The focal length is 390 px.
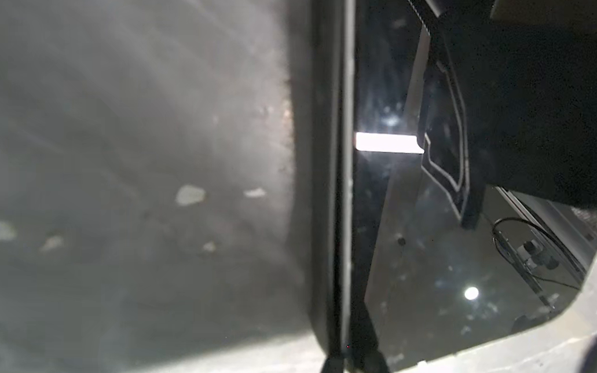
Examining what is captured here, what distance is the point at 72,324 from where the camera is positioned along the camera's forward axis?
0.081 m

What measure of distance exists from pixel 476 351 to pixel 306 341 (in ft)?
0.263

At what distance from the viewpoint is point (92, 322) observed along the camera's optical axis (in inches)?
3.22

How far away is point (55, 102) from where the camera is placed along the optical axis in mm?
57

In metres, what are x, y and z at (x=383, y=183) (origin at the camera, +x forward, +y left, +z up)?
(0.071, -0.016, 0.001)

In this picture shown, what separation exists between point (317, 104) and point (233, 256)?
0.034m

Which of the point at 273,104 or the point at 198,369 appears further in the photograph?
the point at 198,369

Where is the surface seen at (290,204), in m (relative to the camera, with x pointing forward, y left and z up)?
(0.078, 0.001, -0.003)

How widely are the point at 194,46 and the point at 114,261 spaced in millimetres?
40

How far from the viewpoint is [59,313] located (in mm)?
79

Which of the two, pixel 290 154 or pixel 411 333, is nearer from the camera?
pixel 290 154

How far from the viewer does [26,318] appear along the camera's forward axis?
0.077m

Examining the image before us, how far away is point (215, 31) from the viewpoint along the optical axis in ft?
0.183

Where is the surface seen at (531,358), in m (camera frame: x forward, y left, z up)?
(0.170, -0.108, -0.074)

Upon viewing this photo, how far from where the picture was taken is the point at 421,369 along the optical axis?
13.9 cm

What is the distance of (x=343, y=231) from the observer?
7.7 cm

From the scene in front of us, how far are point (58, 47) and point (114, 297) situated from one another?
45 millimetres

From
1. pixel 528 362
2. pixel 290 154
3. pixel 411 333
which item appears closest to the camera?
pixel 290 154

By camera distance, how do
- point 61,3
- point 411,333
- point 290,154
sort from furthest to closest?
point 411,333
point 290,154
point 61,3

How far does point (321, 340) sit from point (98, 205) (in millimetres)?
61

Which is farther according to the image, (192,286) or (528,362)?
(528,362)

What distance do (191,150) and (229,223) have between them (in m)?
0.017

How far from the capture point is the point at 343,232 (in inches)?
3.01
